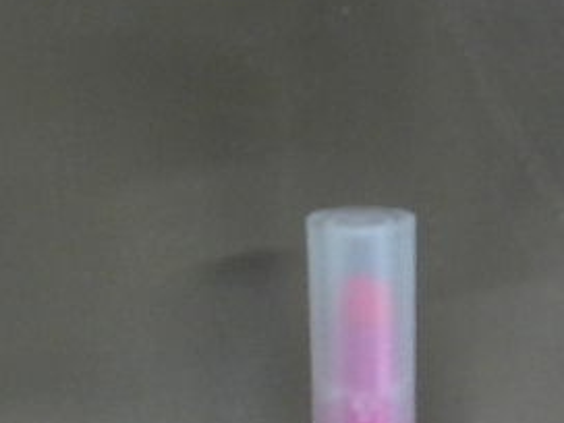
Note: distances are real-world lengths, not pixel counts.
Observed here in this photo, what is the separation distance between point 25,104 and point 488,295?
8.6cm

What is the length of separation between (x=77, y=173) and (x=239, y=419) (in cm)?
5.3

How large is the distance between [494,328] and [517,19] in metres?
0.05

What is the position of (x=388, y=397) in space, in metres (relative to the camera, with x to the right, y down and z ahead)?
(0.016, 0.028, 0.143)

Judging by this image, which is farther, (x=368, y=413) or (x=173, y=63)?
(x=173, y=63)

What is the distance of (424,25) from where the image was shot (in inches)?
6.27

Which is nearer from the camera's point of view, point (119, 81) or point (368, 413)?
point (368, 413)

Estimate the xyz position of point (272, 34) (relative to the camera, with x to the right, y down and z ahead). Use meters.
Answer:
(-0.002, -0.029, 0.161)

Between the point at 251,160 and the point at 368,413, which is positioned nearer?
the point at 368,413

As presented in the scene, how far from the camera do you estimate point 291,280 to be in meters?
0.17

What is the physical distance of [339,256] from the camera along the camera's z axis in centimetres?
14.2

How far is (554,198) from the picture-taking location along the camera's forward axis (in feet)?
0.53

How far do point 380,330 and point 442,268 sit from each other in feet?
0.09

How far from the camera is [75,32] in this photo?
16.3 centimetres

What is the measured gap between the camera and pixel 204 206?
167mm

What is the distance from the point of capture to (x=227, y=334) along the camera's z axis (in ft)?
0.56

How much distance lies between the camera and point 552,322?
6.54 inches

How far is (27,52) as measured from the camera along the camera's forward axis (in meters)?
0.16

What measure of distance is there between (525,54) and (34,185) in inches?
3.40

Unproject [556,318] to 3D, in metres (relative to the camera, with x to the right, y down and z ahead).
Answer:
(0.048, 0.019, 0.166)
